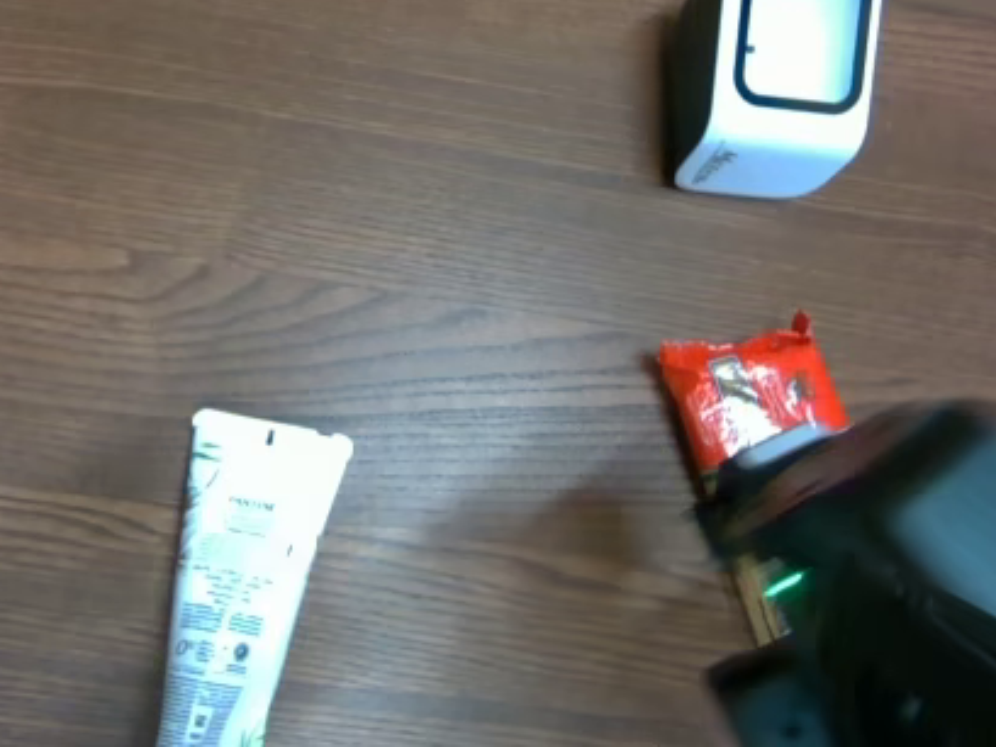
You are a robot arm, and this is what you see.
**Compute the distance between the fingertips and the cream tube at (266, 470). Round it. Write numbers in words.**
twenty-eight centimetres

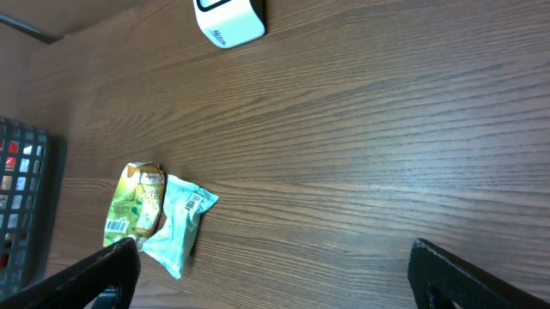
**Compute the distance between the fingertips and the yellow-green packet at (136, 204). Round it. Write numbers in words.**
thirty-nine centimetres

